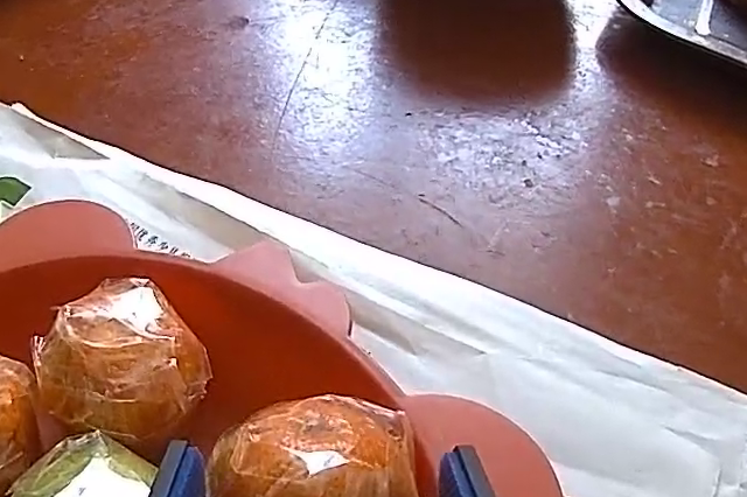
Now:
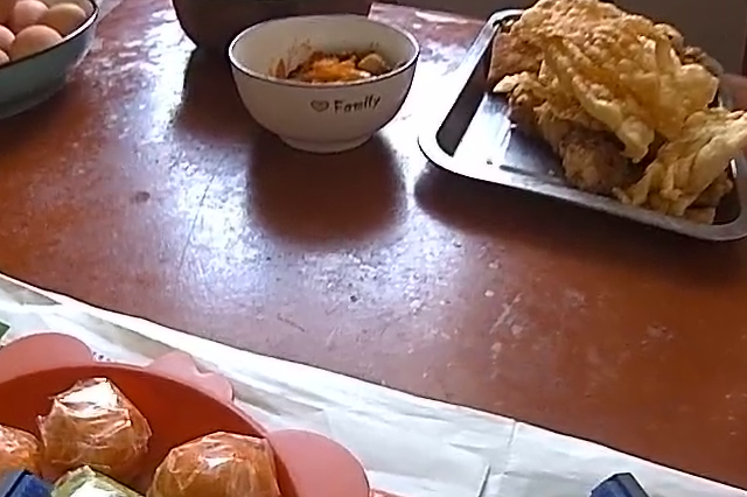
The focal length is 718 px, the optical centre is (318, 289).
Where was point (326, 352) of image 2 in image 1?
[489, 260]
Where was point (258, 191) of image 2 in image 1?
[396, 27]
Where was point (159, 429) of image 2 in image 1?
[222, 373]
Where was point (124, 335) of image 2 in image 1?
[193, 209]
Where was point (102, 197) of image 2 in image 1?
[185, 22]
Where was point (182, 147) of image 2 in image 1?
out of view
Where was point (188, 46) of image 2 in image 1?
out of view
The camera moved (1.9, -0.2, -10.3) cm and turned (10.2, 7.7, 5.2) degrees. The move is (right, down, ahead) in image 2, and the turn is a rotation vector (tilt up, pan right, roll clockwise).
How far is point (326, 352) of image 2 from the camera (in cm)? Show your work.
Same point in image 1: (489, 260)
Lens distortion: small
Without the rotation = (489, 260) rotated by (-10.2, -7.7, -5.2) degrees = (393, 377)
Shift in x = 393 - 326 = 67 px
Pixels from centre = 393 - 318 = 75 px
Depth = (focal length · move right - pixels from centre · move ahead) / shift = (718 · 1.9 - 75 · (-10.3)) / 67 = (1364.2 - (-772.5)) / 67 = 2136.7 / 67 = 31.9 cm
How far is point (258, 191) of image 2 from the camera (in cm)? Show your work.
Same point in image 1: (396, 27)
Lens distortion: too large to triangulate
Depth ≈ 40.4 cm
